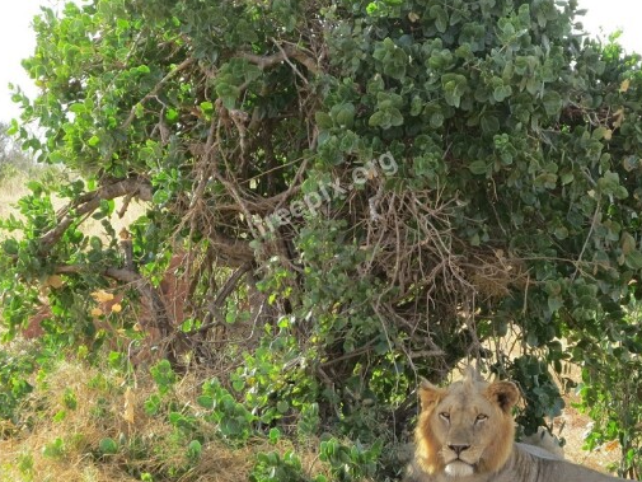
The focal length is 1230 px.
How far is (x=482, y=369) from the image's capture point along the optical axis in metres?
8.34

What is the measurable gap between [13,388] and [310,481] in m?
2.32

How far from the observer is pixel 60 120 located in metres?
8.64

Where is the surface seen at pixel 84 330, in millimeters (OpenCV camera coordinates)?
(-1704, 641, 8926)

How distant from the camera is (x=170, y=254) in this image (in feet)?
28.9

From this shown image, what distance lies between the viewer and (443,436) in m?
7.23

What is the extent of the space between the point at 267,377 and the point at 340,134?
1589mm

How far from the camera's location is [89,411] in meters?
7.64

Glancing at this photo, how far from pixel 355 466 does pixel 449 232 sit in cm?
153

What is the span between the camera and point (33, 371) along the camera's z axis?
8481 millimetres

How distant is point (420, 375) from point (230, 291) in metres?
1.62

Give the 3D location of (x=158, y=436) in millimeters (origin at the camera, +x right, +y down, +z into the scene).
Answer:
(-993, 1195, 7550)

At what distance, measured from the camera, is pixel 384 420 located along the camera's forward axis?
8.51 metres

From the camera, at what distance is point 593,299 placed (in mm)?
7562

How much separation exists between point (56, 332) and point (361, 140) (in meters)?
3.02

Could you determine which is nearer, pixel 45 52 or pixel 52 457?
pixel 52 457

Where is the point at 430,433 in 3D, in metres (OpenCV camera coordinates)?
(0.65, 1.14, 7.32)

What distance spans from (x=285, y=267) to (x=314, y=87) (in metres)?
1.26

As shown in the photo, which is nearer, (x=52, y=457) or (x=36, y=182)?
(x=52, y=457)

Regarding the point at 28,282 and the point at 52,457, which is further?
the point at 28,282

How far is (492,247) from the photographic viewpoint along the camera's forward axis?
7.99 m
